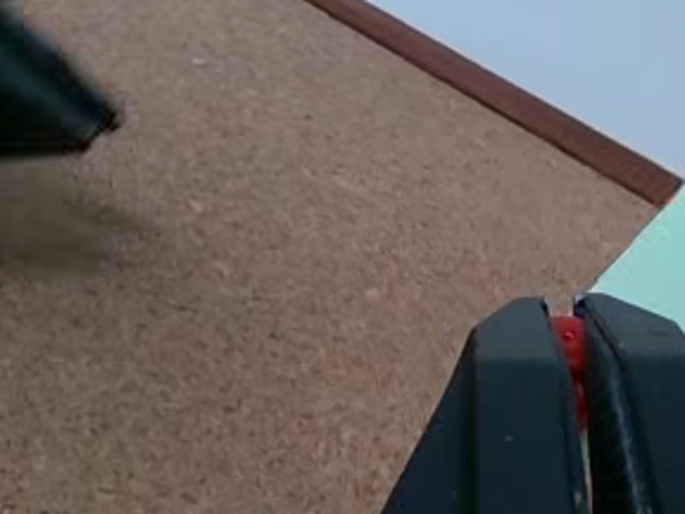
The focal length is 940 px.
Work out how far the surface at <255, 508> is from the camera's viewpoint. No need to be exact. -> 18 centimeters, roughly.
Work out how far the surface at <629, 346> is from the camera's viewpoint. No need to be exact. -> 8 centimeters, roughly.
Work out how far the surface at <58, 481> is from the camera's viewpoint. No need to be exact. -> 18 centimeters, roughly.
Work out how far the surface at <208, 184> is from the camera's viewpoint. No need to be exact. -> 26 centimeters, roughly.
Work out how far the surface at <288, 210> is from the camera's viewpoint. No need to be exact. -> 25 centimeters, roughly.
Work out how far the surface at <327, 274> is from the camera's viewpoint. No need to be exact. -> 23 centimeters, roughly.
